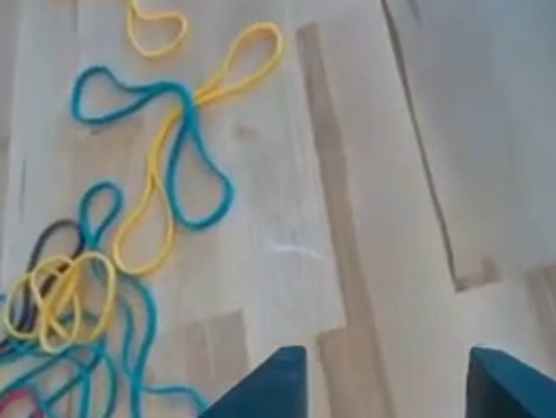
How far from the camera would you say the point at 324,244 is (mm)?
286 mm
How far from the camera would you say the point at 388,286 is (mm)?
265 mm
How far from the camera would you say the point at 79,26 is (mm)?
423 mm
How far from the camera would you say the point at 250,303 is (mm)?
289 mm
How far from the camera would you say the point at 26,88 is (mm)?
420 mm
